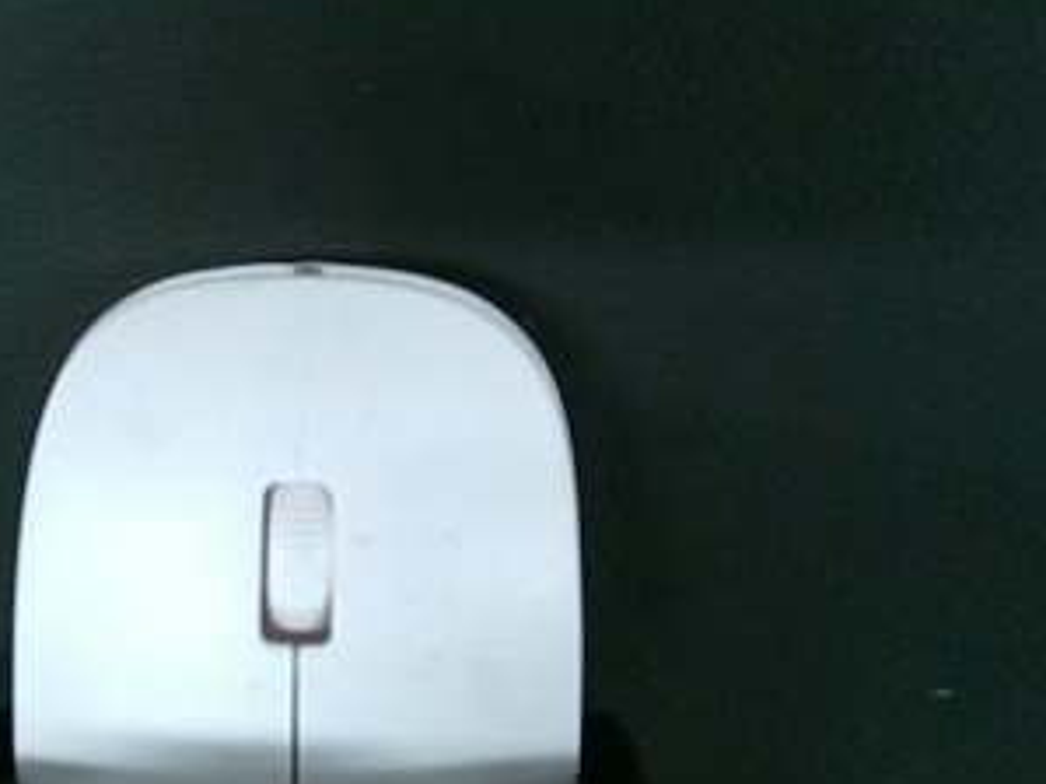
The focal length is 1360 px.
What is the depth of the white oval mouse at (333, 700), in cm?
13.0
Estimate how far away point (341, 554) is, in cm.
12.9
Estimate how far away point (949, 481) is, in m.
0.154
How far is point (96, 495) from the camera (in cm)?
13.0
